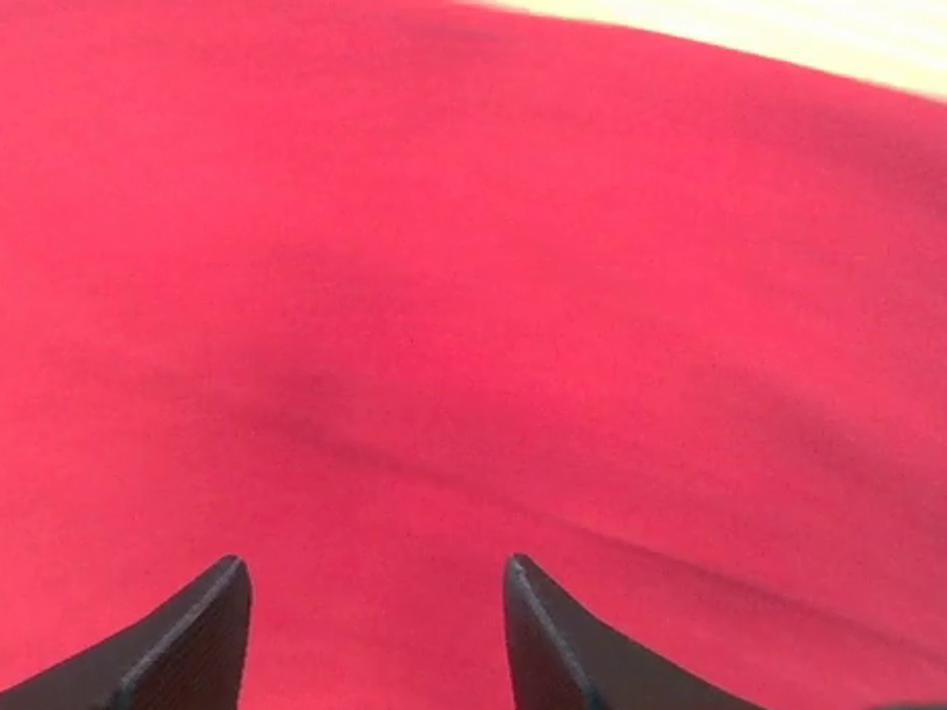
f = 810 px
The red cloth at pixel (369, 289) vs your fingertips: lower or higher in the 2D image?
Higher.
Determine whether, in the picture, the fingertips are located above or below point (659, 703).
Above.
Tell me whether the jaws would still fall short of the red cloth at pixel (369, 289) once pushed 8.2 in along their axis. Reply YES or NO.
NO.
